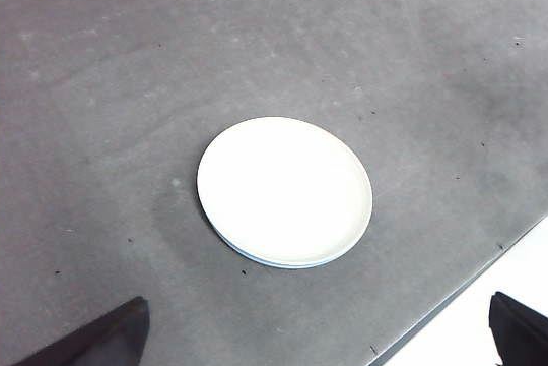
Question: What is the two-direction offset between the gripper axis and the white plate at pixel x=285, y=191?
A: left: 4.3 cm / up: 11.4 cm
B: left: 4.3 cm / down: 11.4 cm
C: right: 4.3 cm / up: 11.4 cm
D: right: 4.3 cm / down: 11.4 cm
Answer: B

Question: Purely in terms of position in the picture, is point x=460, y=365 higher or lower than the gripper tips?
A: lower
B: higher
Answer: A

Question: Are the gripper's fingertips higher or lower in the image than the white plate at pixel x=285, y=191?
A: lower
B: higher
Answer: A

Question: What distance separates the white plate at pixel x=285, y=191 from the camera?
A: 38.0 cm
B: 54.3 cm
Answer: B

